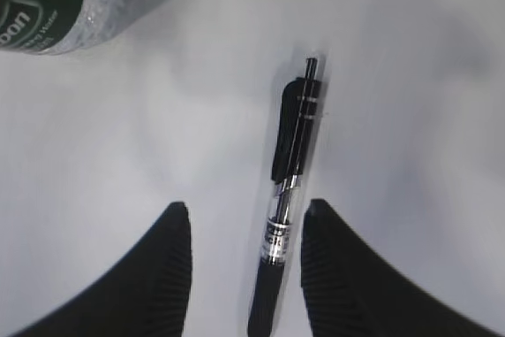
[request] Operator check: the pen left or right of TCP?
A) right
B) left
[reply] A) right
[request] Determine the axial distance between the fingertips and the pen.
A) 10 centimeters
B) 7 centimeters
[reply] B) 7 centimeters
